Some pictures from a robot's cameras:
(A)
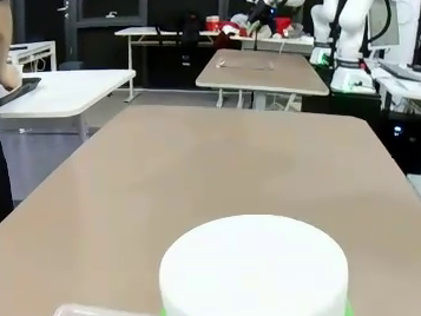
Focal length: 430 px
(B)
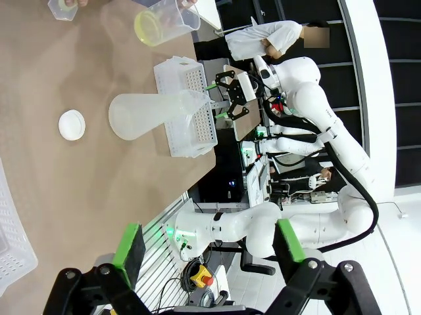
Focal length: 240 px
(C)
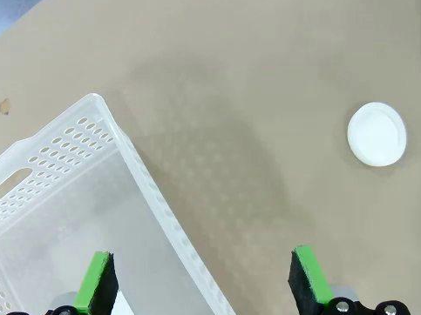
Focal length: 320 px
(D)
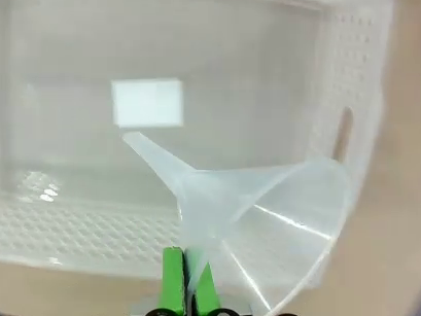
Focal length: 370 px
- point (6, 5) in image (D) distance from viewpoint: 243 millimeters
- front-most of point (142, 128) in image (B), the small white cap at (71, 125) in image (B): The small white cap at (71, 125) in image (B)
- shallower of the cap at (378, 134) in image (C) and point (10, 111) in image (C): The cap at (378, 134) in image (C)
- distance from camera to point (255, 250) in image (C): 243 millimeters
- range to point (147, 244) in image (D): 277 millimeters
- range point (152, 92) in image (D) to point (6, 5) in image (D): 137 millimeters
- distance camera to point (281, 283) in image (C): 237 millimeters
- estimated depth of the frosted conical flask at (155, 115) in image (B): 449 millimeters
